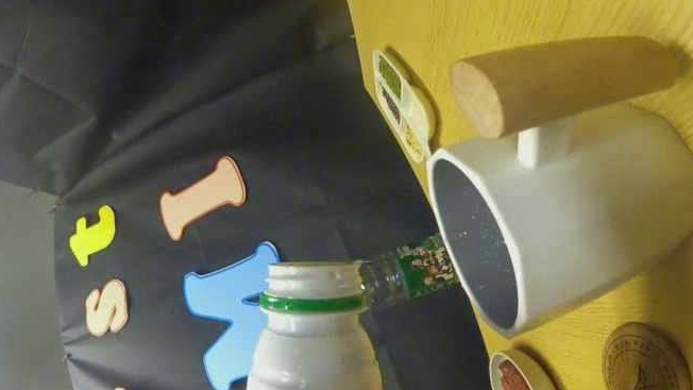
Determine whether point (604, 384) is positioned farther from the camera than point (415, 257). Return a boolean.
False

Point (488, 387) or point (567, 323), which one's closer?
Point (567, 323) is closest.

Tell me the distance from the viewpoint to point (41, 306).
Roughly 98.5cm.

What is the true 3D distance from point (567, 323) to point (488, 387)?
My estimate is 52.8cm.

